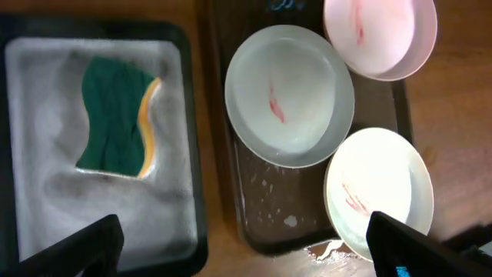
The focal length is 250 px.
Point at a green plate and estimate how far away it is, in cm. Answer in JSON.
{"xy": [288, 97], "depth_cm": 34.2}
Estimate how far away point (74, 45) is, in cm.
26.8
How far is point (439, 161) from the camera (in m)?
0.427
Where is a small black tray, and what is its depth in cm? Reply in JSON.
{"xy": [194, 154], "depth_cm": 29.9}
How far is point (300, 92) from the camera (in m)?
0.348
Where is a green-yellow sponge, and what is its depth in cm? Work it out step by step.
Position in the image: (119, 115)
Opposite edges: (114, 173), (123, 62)
Span in pixels = √((123 - 114)² + (173 - 62)²) = 111 px
Physical span ≈ 11.4 cm
Distance from the camera = focal length · physical span / span in pixels = 250 · 11.4 / 111 = 25.7 cm
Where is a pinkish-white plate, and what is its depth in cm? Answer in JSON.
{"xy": [381, 35], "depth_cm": 39.9}
